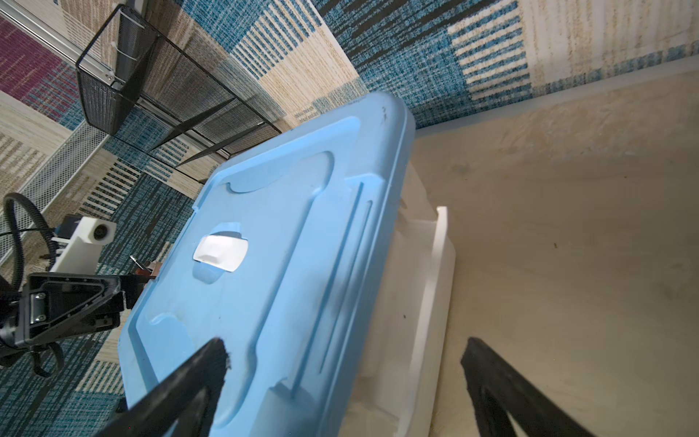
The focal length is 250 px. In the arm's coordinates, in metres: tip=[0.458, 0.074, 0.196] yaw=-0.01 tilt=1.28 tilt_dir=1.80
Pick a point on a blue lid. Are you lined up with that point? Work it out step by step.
Blue lid: at (302, 199)
Spot straight below the gripper: (345, 357)
Offset right in the image ≈ -0.030 m
Offset up in the image ≈ 0.094 m
Image right, in the arm's axes = (cos(yaw), sin(yaw)) = (cos(-0.01), sin(-0.01)) = (1.000, -0.010)
Image up, in the arm's axes = (-sin(yaw), cos(yaw)) = (0.010, 1.000)
Move = offset right × image right + offset up × image up = -0.030 × (1.000, -0.010) + 0.094 × (0.010, 1.000) = (-0.029, 0.094) m
Target = tip + move = (0.458, 0.074) + (-0.029, 0.094) = (0.429, 0.168) m
Length of the move = √((-0.029)² + 0.094²) = 0.098 m
Lined up (within 0.02 m)? 0.098 ≥ 0.02, so no
